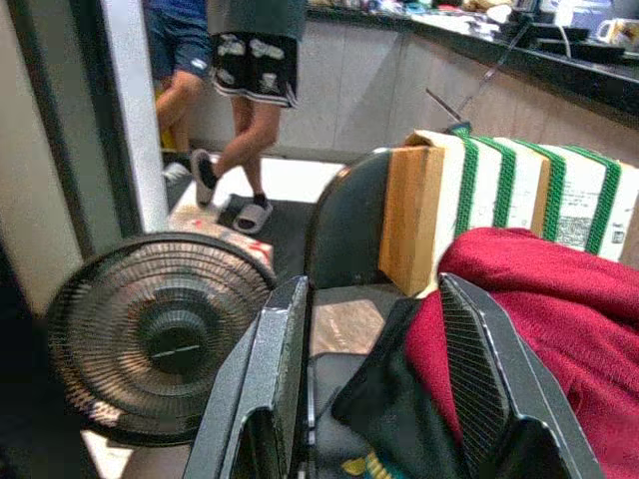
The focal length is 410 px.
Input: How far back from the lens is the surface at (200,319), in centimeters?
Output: The surface at (200,319) sits about 56.4 cm away.
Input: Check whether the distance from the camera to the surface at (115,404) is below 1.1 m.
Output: Yes.
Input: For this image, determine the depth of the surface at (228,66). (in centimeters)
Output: Looks like 124.6 cm.
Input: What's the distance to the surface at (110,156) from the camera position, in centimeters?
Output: Approximately 94.8 cm.
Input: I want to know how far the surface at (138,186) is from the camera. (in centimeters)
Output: Maybe 103.5 cm.
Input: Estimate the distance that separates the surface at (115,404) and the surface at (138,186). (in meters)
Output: roughly 0.623 m
